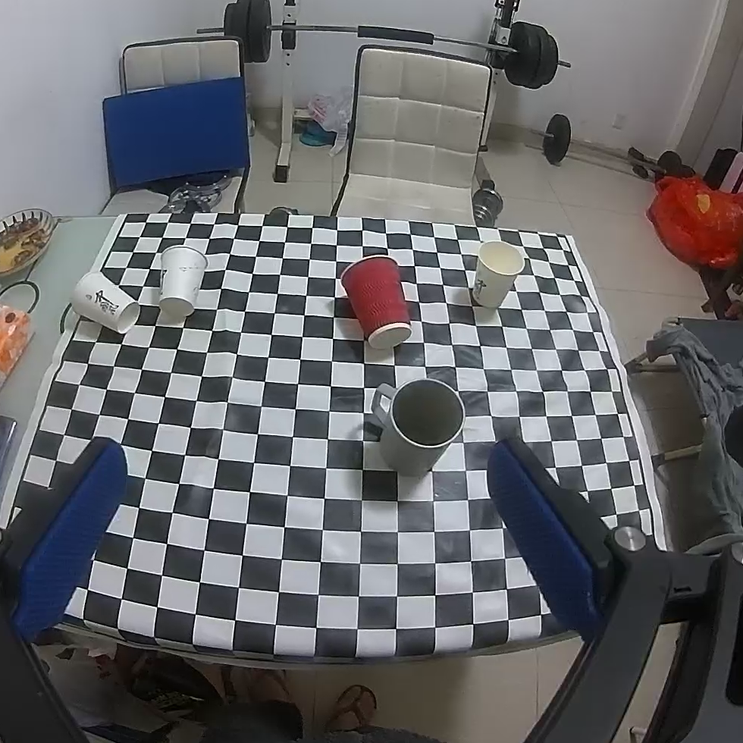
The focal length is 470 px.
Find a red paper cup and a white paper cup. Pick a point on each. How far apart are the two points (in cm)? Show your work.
Red paper cup: pixel (375, 303), depth ≈ 60.8 cm
White paper cup: pixel (105, 303), depth ≈ 61.4 cm
Gap across the image ≈ 37.4 cm
Depth gap = 61.4 - 60.8 = 0.6 cm
Total distance = √(gap across the image² + depth gap²) = √(37.4² + 0.6²) = 37.4 cm
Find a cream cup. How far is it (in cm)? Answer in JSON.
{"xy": [496, 273], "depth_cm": 62.2}
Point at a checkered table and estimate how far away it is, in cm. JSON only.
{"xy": [271, 521], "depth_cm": 48.4}
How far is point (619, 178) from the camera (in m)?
2.29
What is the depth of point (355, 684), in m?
0.85
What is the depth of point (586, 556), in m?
0.07
